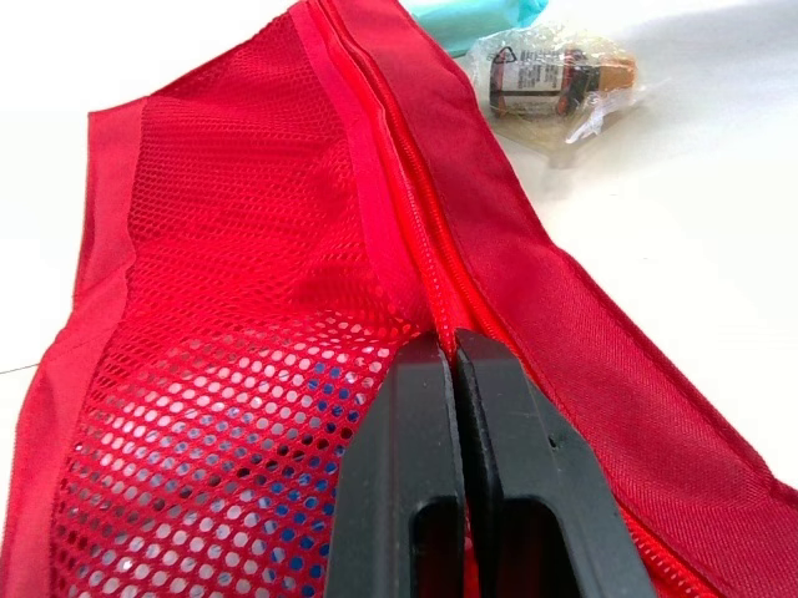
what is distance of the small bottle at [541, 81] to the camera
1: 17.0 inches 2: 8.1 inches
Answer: 2: 8.1 inches
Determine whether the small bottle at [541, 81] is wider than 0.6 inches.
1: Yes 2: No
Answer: 1: Yes
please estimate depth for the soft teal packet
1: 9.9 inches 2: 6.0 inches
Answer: 1: 9.9 inches
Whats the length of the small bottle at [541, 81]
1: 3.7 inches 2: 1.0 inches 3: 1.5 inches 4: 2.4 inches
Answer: 4: 2.4 inches
